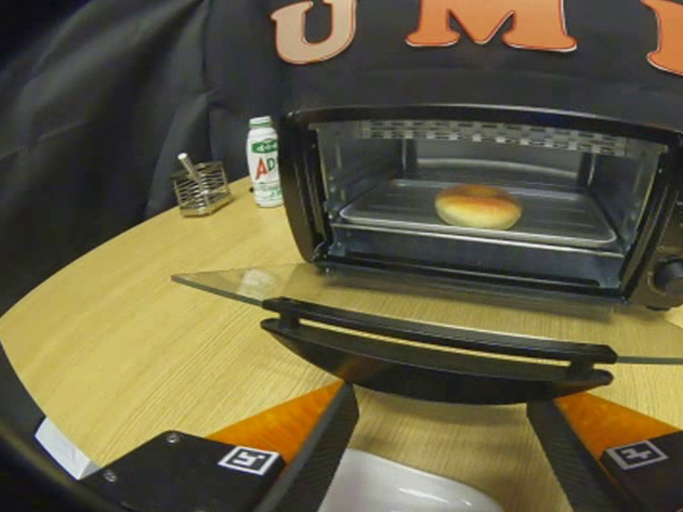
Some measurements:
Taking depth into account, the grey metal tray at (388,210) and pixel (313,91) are 715 millimetres apart.
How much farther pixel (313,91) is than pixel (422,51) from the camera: 206 millimetres.
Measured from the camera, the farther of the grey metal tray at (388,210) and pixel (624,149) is the grey metal tray at (388,210).
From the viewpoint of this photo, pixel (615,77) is 462 millimetres away.
